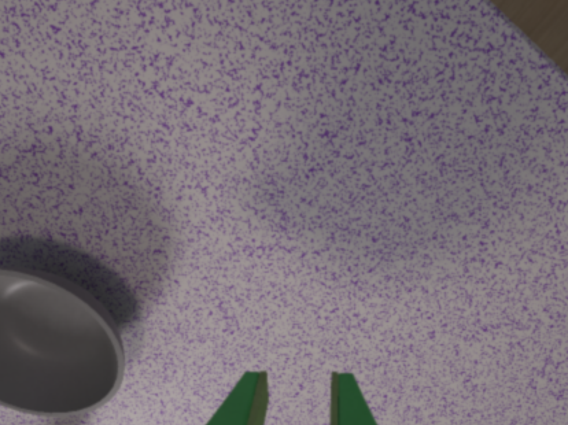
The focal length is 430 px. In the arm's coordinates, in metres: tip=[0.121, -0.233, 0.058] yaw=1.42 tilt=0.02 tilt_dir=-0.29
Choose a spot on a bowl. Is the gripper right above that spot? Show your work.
Bowl: pixel (26, 340)
Where the gripper would land: (317, 237)
Error right in the picture ≈ -0.156 m
Error up in the picture ≈ -0.064 m
Picture right, in the arm's axes = (cos(yaw), sin(yaw)) = (cos(1.42), sin(1.42)) = (0.150, 0.989)
Picture up, in the arm's axes = (-sin(yaw), cos(yaw)) = (-0.989, 0.150)
Move = error right × picture right + error up × picture up = -0.156 × (0.150, 0.989) + (-0.064) × (-0.989, 0.150) = (0.040, -0.164) m
Goal = tip + move = (0.121, -0.233) + (0.040, -0.164) = (0.161, -0.397) m
Distance to move = √(0.040² + (-0.164)²) = 0.169 m
Lined up (within 0.02 m)? 0.169 ≥ 0.02, so no
